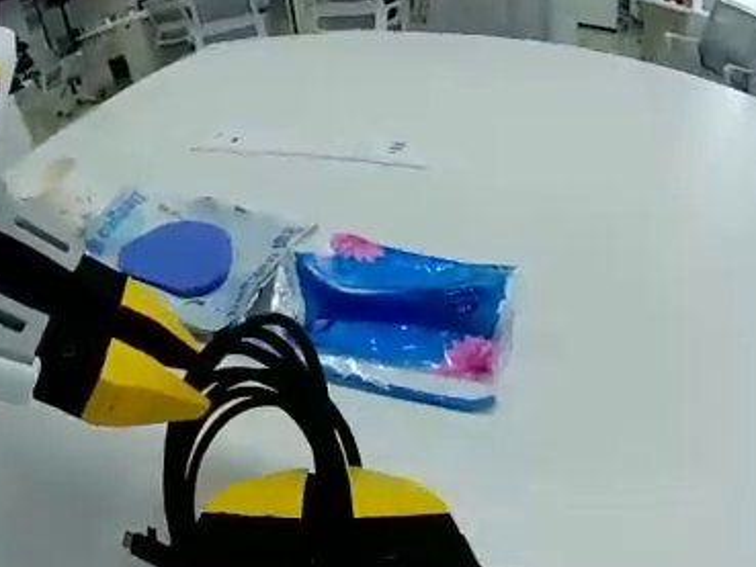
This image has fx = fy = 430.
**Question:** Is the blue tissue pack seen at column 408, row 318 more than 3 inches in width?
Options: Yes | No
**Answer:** Yes

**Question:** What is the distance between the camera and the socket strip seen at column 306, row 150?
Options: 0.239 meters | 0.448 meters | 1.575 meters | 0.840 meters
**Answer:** 0.448 meters

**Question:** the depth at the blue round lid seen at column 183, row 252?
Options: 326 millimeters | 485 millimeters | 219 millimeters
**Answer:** 326 millimeters

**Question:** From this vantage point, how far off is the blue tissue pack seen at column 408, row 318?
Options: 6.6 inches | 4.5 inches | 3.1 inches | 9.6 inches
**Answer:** 9.6 inches

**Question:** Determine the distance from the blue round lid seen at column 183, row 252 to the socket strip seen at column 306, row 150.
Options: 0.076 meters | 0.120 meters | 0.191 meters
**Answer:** 0.191 meters

